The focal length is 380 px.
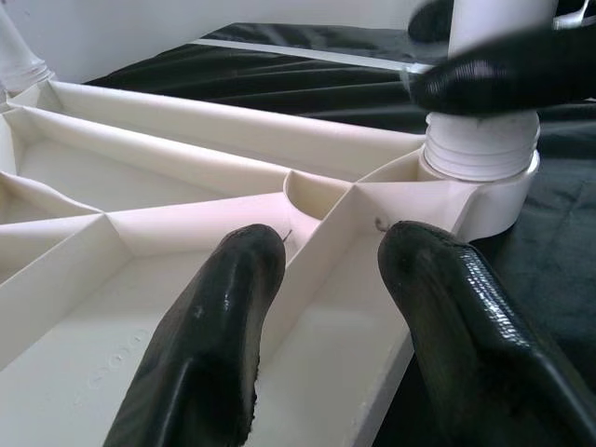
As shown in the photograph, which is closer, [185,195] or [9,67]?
[185,195]

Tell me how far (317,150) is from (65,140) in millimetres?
249

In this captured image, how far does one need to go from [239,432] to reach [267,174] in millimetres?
180

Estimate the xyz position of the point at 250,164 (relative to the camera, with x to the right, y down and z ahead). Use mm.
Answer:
(-32, -37, 235)

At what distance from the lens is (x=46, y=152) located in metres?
0.343

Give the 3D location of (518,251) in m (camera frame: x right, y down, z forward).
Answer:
(0.116, 0.015, 0.201)

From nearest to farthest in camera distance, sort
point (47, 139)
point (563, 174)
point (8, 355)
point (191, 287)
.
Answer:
point (191, 287), point (8, 355), point (563, 174), point (47, 139)

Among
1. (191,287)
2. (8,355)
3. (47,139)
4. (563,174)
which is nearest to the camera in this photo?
(191,287)

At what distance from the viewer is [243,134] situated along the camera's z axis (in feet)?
0.946

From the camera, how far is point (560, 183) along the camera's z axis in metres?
0.234

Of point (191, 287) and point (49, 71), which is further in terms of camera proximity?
point (49, 71)

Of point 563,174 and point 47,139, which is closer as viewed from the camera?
point 563,174

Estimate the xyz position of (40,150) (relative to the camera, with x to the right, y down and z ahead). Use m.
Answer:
(-0.244, -0.069, 0.347)

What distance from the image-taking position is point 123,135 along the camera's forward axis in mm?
295

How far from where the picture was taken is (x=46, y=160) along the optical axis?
0.331 meters

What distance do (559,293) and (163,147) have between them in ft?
0.851

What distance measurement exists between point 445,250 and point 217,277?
4.3 cm

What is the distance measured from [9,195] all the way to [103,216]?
5.20 inches

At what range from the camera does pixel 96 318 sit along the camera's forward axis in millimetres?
190

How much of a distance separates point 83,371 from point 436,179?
7.52 inches

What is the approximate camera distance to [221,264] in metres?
0.073

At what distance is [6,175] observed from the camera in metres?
0.266

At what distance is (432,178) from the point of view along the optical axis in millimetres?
195
